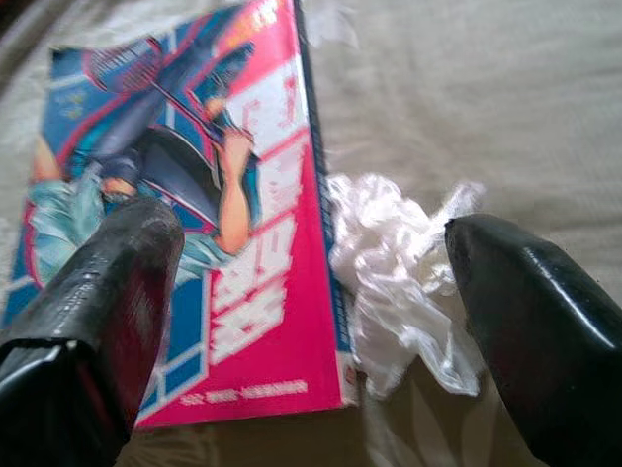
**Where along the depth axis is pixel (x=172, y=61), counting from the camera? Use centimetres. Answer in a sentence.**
In this image, the depth of pixel (x=172, y=61) is roughly 19.5 centimetres.

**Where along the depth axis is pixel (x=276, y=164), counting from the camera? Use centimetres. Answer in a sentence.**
In this image, the depth of pixel (x=276, y=164) is roughly 15.4 centimetres.

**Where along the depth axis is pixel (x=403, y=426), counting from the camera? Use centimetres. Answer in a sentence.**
In this image, the depth of pixel (x=403, y=426) is roughly 11.8 centimetres.

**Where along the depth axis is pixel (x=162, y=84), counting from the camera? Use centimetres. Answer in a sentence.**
In this image, the depth of pixel (x=162, y=84) is roughly 19.0 centimetres.

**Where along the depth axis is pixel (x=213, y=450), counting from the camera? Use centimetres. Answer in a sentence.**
In this image, the depth of pixel (x=213, y=450) is roughly 13.3 centimetres.

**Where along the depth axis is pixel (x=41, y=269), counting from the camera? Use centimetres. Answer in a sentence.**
In this image, the depth of pixel (x=41, y=269) is roughly 16.1 centimetres.

